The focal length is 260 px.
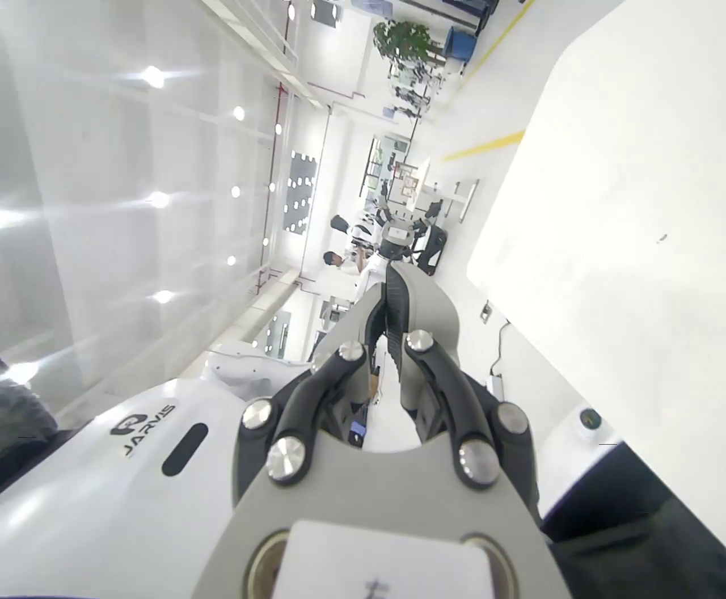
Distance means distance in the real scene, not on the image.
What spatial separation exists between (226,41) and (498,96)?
5.702 m

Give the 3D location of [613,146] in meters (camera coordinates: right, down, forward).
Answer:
(0.347, -0.202, 0.383)

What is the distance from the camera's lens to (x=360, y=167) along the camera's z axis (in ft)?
24.394

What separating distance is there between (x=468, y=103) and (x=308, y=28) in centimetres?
512.1

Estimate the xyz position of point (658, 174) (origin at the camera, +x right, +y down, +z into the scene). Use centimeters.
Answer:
(33.4, -12.9, 30.9)

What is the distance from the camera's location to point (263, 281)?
7.949 metres

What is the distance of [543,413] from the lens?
112.0 centimetres

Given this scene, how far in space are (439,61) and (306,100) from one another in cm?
431.7

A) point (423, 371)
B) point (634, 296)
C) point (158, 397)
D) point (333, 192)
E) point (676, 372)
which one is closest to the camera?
point (423, 371)

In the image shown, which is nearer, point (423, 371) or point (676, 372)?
point (423, 371)

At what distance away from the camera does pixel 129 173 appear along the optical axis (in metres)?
4.055

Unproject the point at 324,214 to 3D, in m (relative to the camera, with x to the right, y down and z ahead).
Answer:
(-1.869, -2.034, 7.858)

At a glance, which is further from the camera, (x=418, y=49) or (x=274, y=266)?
(x=274, y=266)

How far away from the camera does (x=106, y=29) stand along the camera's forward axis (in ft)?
10.983

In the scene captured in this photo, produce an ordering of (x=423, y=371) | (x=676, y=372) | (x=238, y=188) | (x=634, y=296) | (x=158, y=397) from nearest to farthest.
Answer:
(x=423, y=371), (x=676, y=372), (x=634, y=296), (x=158, y=397), (x=238, y=188)

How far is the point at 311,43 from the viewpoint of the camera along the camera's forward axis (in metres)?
6.267

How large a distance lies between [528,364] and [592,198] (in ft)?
3.696

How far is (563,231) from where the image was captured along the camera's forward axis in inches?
17.09

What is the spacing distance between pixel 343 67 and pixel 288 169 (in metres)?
2.992

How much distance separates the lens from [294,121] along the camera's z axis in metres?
7.334

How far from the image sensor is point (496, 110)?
275.3 centimetres

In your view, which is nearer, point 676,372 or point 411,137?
point 676,372

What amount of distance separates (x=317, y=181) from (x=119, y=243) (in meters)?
4.799
